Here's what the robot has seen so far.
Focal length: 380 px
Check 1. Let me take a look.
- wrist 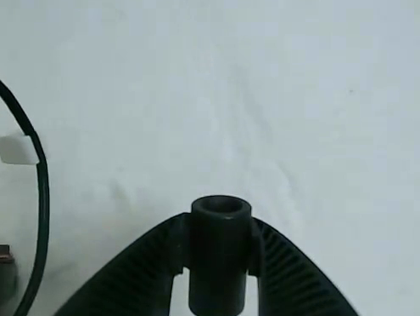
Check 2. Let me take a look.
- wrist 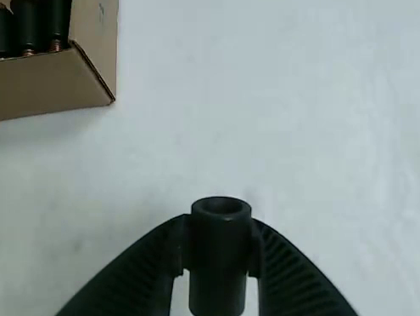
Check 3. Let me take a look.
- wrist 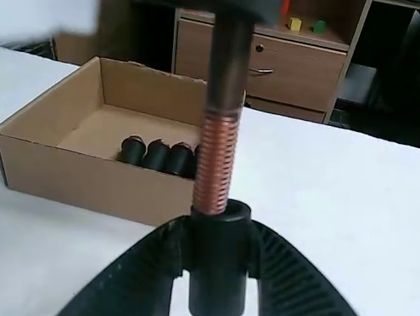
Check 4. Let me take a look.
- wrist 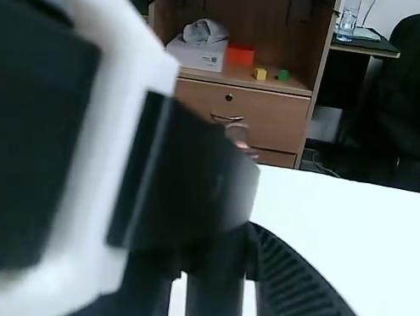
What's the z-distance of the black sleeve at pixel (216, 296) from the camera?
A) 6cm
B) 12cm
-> B
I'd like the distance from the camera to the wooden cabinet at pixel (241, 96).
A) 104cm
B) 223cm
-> A
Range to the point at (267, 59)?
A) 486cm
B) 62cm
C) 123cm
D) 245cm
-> C
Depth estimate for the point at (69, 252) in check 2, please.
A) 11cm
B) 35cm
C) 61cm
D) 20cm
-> D
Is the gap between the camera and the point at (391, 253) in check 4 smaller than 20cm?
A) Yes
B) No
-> B
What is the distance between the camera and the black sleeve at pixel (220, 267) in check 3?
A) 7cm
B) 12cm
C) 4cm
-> B
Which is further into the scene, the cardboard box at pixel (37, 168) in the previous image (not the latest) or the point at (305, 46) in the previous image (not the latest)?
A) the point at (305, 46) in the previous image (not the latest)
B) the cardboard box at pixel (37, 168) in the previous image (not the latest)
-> A
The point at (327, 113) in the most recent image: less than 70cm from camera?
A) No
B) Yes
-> A
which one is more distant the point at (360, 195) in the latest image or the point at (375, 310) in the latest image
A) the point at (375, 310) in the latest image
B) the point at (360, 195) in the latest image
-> B
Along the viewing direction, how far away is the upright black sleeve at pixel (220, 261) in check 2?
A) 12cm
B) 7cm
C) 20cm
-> A
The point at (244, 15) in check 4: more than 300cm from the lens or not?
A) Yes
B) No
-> B
